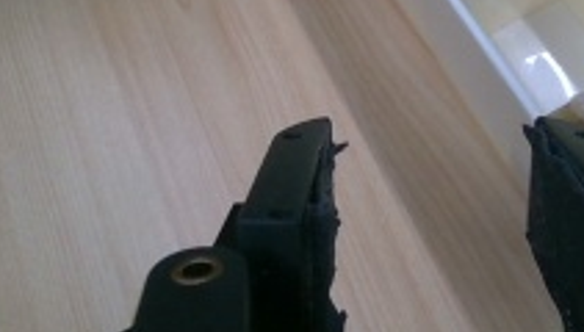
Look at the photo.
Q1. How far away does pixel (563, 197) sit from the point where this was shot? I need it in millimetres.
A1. ~82 millimeters

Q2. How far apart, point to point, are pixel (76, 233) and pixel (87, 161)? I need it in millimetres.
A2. ~31 millimeters

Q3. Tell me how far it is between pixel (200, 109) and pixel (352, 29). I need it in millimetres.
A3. ~76 millimeters

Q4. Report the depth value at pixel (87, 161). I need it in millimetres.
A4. ~276 millimeters

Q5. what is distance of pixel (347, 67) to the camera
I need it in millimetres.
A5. ~259 millimeters

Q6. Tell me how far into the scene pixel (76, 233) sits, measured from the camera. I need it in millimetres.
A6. ~266 millimeters

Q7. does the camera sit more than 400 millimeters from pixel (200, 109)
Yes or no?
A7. No

